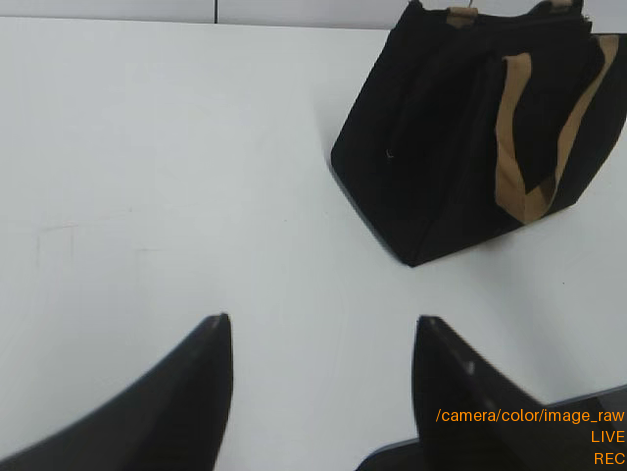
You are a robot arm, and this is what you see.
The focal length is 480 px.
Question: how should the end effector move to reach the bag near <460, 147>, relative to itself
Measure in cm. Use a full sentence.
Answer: To land the fingertips on the bag near <460, 147>, translate the gripper 10.1 centimetres to the right, 0.0 centimetres up and 24.7 centimetres forward.

